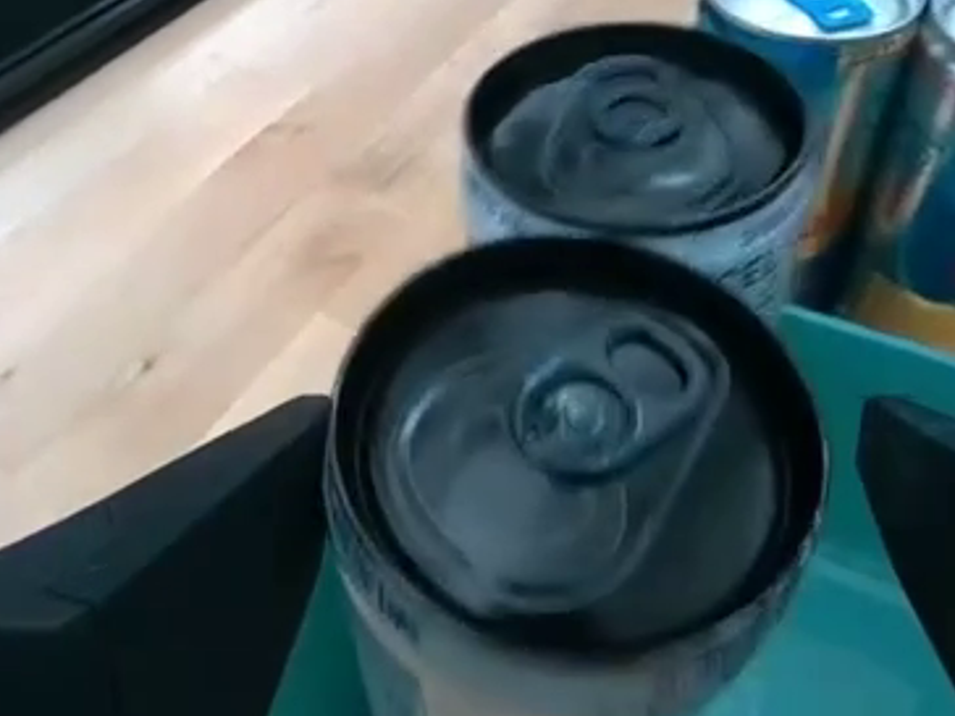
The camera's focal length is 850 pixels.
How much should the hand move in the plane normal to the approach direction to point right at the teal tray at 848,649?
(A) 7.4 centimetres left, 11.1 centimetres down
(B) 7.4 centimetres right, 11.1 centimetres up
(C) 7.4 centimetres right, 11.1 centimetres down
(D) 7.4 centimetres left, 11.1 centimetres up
C
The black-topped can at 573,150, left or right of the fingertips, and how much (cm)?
0.4 centimetres left.
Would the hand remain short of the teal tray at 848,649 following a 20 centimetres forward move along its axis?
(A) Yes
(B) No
B
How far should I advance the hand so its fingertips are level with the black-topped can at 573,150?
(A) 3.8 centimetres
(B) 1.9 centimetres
A
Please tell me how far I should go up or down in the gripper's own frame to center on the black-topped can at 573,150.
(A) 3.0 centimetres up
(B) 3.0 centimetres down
A
